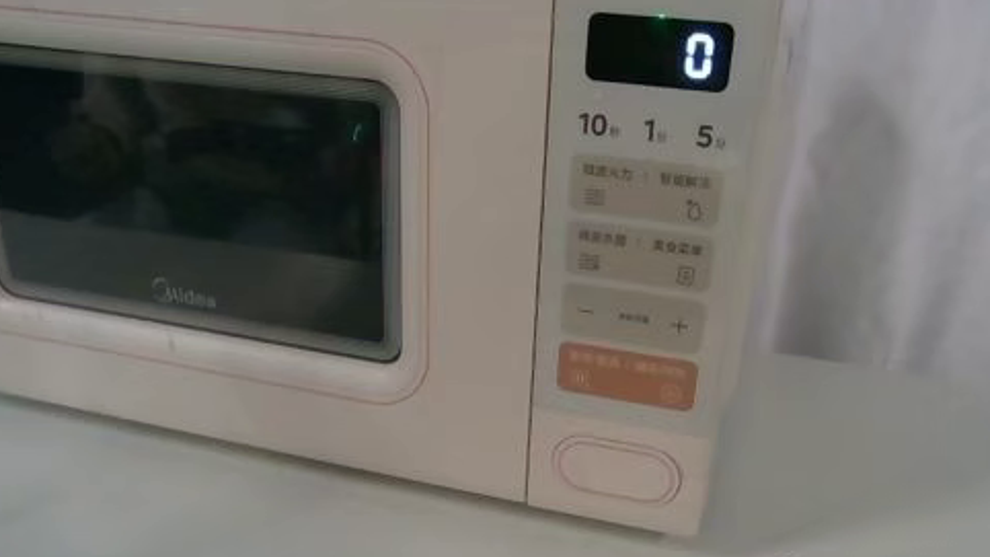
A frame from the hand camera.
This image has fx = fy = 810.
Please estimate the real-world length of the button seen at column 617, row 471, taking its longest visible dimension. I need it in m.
about 0.057 m
